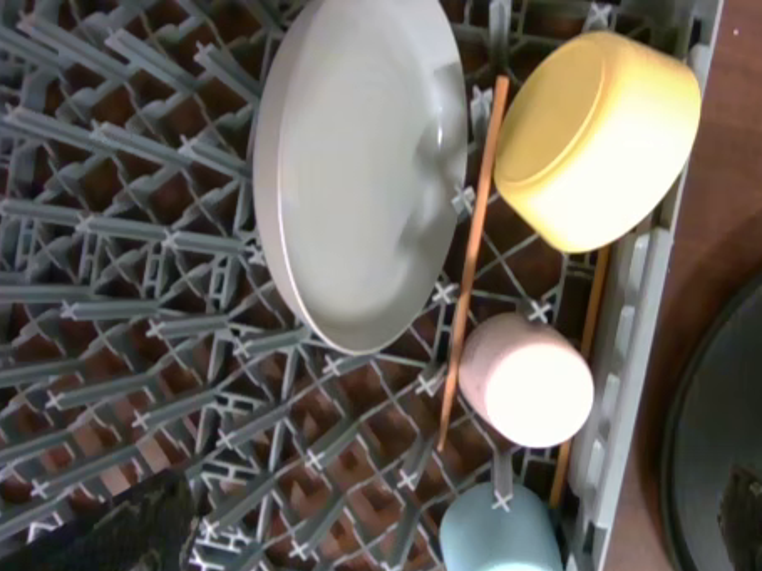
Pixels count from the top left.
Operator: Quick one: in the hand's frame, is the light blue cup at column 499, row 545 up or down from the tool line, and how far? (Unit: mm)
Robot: Shift 179 millimeters down.
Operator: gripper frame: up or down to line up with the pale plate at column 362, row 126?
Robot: Move up.
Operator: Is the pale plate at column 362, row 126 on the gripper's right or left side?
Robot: Going by the photo, left.
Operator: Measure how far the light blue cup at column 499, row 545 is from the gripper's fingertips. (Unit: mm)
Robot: The light blue cup at column 499, row 545 is 227 millimeters away.
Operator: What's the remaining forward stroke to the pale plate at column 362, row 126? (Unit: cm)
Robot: 22.5 centimeters forward.
